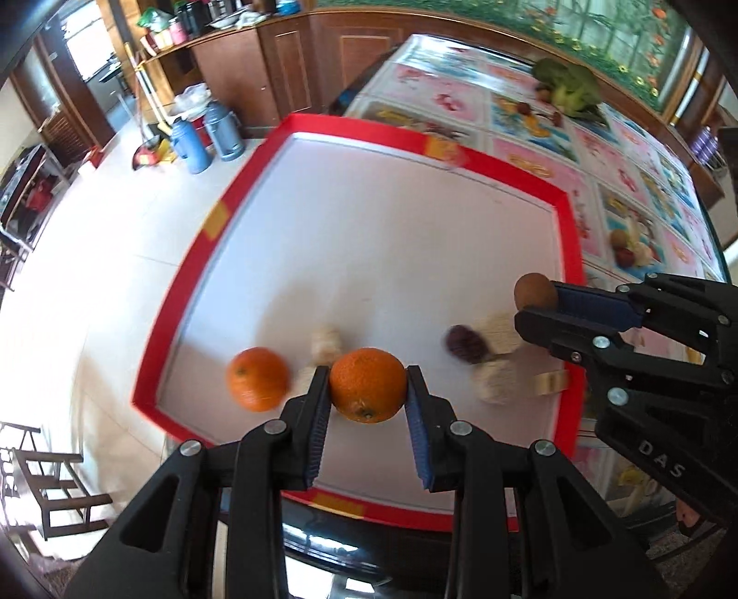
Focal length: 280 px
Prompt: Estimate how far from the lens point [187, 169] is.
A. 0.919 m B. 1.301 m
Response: B

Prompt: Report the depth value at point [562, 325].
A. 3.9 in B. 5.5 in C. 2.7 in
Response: A

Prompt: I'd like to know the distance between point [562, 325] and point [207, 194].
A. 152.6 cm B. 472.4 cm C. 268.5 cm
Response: A

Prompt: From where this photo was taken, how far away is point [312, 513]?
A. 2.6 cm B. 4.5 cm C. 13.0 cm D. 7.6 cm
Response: C

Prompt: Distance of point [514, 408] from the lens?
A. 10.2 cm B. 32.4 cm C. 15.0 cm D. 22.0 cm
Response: C

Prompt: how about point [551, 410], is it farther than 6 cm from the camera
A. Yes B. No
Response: A

